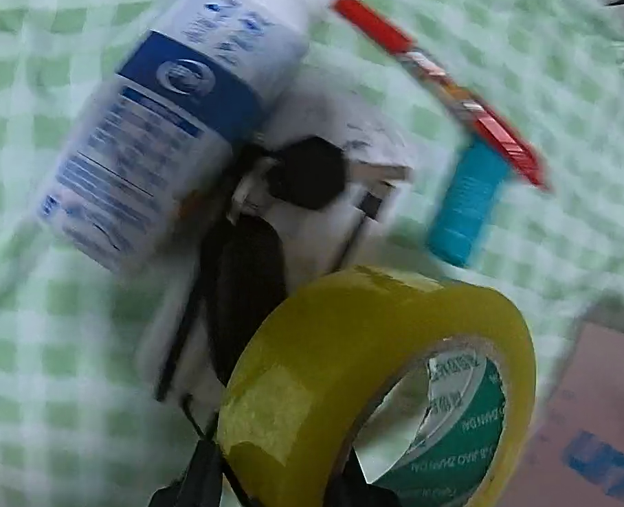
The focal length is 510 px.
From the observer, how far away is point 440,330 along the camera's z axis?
0.313 feet

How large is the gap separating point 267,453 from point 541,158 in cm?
23.8

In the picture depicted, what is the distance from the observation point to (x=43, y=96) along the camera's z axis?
0.506ft

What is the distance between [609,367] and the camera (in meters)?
0.220

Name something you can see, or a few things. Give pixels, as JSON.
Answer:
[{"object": "yellow tape roll", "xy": [310, 375]}, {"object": "teal tube", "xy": [471, 203]}, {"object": "red pen", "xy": [434, 84]}]

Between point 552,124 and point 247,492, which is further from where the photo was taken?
point 552,124

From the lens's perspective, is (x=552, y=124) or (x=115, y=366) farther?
(x=552, y=124)

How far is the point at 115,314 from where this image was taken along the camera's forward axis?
17.4 centimetres

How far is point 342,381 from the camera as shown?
0.280ft

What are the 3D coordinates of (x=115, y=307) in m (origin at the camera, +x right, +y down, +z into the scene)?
(-0.086, 0.021, 0.174)

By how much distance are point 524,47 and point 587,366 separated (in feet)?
0.668

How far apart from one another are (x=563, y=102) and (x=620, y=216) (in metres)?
0.102

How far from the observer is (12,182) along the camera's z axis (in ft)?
0.506

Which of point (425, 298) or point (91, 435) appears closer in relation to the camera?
point (425, 298)

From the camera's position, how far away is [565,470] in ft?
0.663

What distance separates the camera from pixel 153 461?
18.4 cm

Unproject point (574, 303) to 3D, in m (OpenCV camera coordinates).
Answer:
(0.184, 0.025, 0.260)
